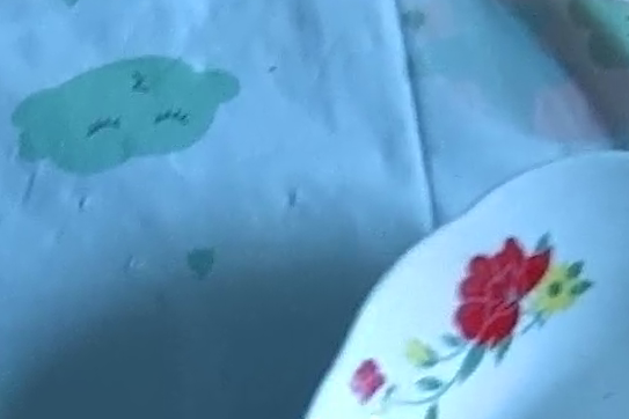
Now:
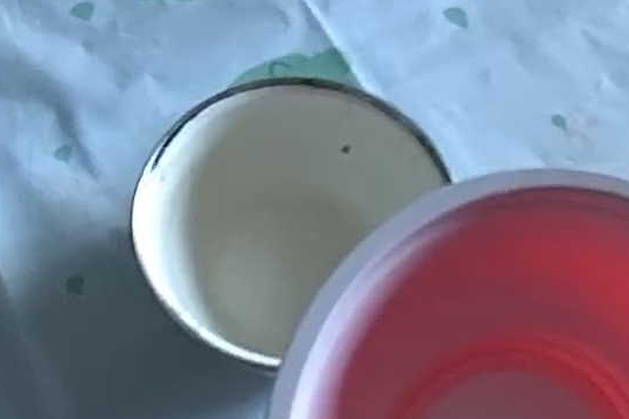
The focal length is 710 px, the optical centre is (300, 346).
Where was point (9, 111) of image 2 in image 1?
out of view
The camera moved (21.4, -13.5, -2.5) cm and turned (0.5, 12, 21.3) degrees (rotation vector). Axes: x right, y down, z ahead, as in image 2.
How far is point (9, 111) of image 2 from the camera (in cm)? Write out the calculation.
In image 1: out of view, so can't triangulate
Depth by eye ≈ 28.0 cm
